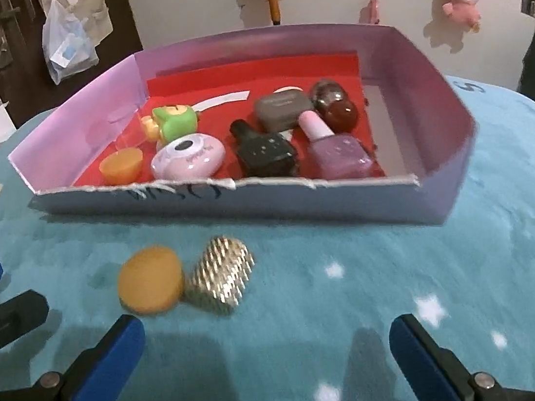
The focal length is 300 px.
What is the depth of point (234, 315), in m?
0.139
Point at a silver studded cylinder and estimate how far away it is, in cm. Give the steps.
Position in the image: (215, 285)
Endpoints: (197, 265), (245, 284)
Size in pixels = √((245 − 197)² + (284 − 265)²) = 52 px
Real size ≈ 2.4 cm
Depth = focal length × real size ÷ size in pixels = 300 × 2.4 ÷ 52 = 13.8 cm
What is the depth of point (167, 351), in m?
0.131
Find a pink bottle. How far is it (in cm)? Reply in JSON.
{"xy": [342, 158], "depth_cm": 17.2}
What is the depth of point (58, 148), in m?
0.222
